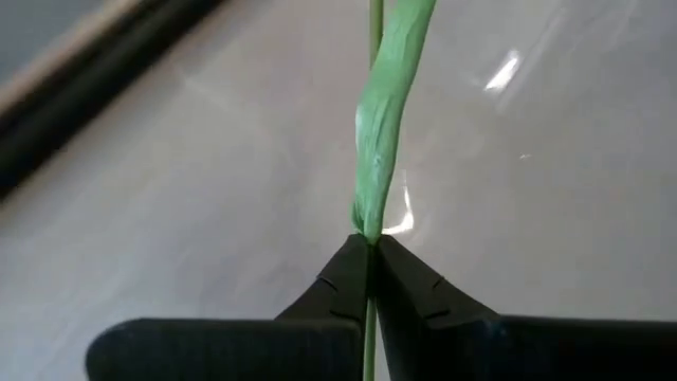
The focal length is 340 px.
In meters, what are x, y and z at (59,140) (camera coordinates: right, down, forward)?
(-0.137, -0.026, 0.166)

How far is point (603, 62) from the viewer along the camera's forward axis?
228mm

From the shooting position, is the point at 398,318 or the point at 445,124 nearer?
the point at 398,318

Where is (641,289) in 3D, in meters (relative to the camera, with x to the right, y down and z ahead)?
(0.172, 0.055, 0.194)

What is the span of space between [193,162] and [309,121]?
6.4 centimetres

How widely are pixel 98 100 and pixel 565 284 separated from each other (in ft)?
0.870

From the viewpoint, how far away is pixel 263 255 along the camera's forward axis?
169 mm

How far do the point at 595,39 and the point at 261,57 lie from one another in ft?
0.735

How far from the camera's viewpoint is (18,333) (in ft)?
0.482

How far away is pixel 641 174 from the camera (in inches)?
8.33

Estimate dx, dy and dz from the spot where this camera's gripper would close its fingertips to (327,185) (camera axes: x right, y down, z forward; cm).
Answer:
(-1.7, -2.3, 7.2)

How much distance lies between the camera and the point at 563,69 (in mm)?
222

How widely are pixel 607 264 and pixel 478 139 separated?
10.2cm

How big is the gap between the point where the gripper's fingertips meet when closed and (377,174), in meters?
0.025

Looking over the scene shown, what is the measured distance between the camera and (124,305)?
15.5 centimetres

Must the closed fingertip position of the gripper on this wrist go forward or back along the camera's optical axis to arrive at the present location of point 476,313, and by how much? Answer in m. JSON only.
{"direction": "back", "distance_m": 0.051}

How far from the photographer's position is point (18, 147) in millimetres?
155

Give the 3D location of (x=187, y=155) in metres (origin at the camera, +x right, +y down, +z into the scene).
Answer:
(-0.078, -0.020, 0.175)

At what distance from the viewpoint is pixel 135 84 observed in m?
0.179

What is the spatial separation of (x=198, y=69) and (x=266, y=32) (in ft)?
0.146

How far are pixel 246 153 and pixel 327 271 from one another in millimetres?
118

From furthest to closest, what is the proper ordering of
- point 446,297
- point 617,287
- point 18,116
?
point 617,287, point 18,116, point 446,297

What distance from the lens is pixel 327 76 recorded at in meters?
0.196

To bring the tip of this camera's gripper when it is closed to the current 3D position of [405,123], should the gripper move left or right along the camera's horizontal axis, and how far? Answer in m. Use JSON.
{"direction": "right", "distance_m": 0.027}

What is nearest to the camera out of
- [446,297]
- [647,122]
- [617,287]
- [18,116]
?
[446,297]

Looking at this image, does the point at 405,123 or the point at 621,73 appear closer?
the point at 405,123

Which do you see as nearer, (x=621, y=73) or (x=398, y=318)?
(x=398, y=318)
